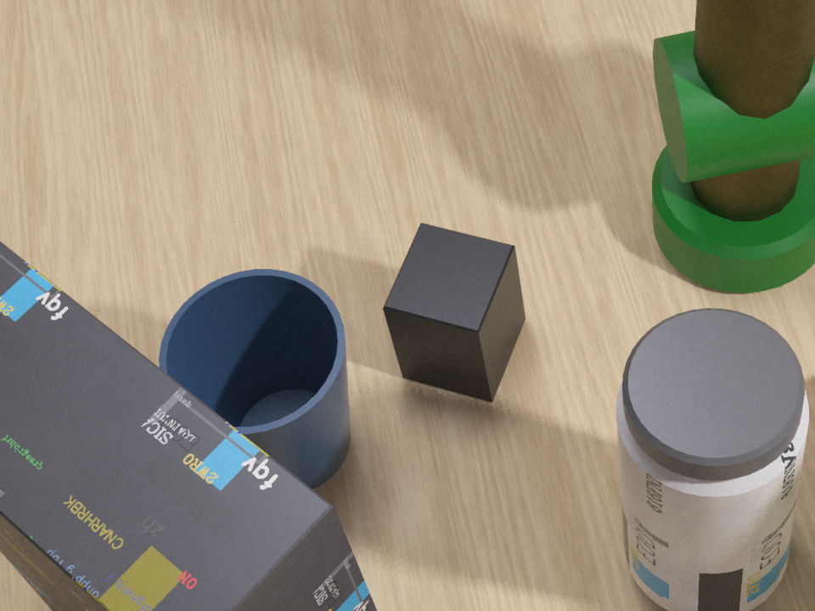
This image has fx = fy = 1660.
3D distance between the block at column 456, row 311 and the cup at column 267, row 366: 9 centimetres.
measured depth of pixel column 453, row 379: 71 centimetres.
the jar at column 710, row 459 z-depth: 54 centimetres.
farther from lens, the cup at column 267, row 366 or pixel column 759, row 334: The cup at column 267, row 366.
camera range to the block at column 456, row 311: 68 centimetres.
